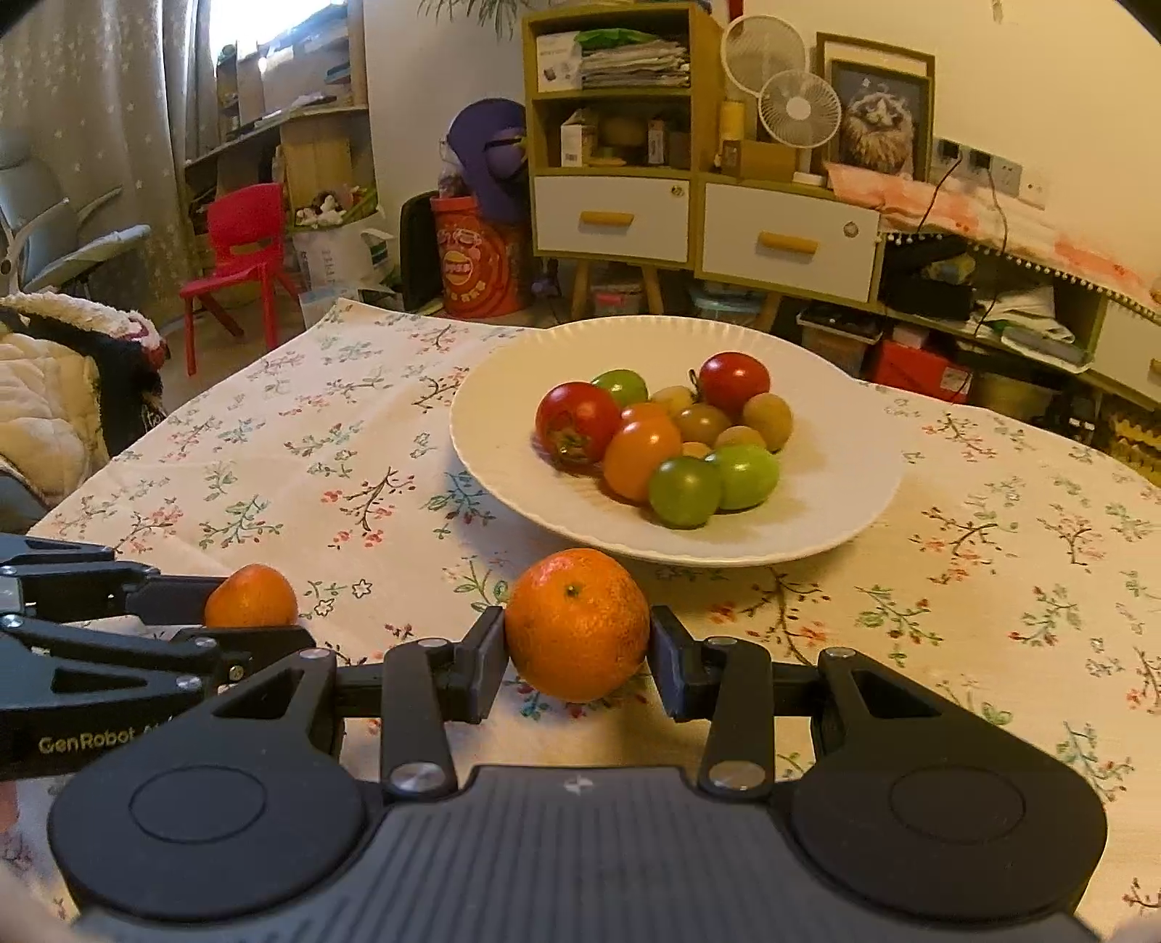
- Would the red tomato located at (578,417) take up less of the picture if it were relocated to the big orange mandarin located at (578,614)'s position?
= no
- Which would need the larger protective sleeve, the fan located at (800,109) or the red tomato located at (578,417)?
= the fan
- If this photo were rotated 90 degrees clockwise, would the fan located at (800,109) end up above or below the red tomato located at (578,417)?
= below
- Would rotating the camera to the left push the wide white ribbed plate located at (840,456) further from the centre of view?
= yes
